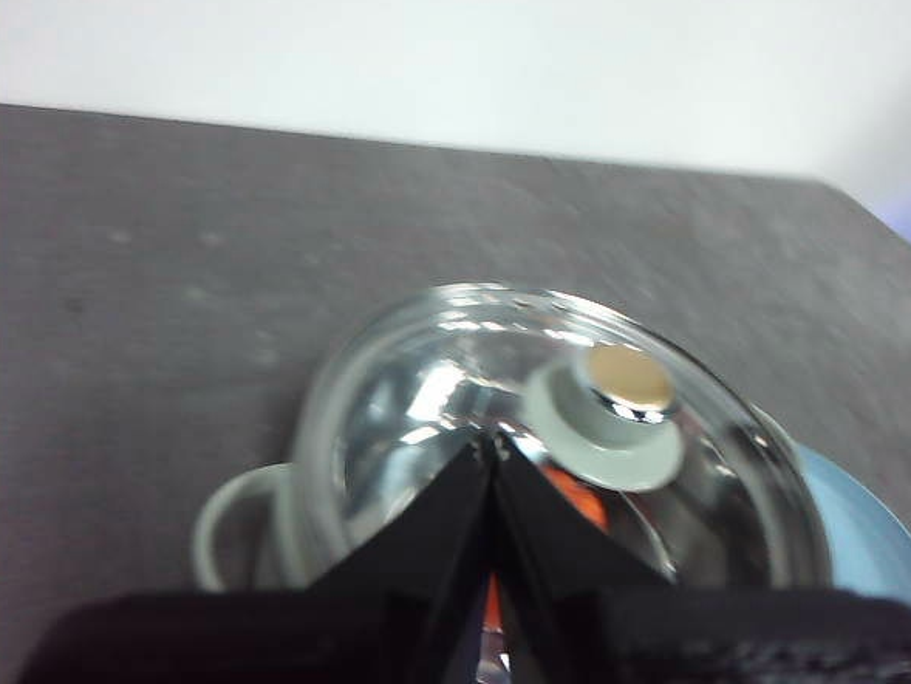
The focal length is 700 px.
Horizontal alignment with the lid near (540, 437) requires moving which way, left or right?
right
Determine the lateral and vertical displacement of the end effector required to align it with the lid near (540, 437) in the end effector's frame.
2.0 cm right and 7.1 cm down
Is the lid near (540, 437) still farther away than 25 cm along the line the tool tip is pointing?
no
